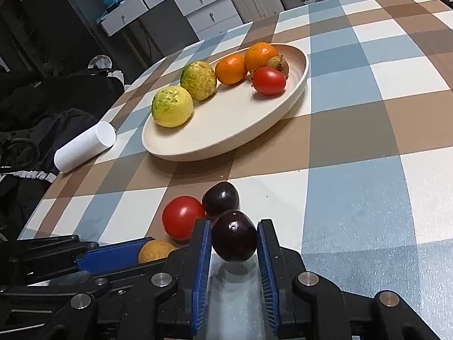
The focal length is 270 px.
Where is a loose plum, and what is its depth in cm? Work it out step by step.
Location: (220, 199)
Opposite edges: (204, 209), (237, 191)
Size in the image = √((237 - 204)² + (209 - 191)²) = 38 px
Actual size ≈ 2.6 cm
Distance = focal length · actual size / size in the image = 270 · 2.6 / 38 = 18.5 cm
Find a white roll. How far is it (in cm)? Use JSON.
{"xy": [85, 145], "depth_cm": 39.5}
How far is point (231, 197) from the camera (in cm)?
18.2
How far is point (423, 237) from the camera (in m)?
0.117
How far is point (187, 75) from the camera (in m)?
0.323
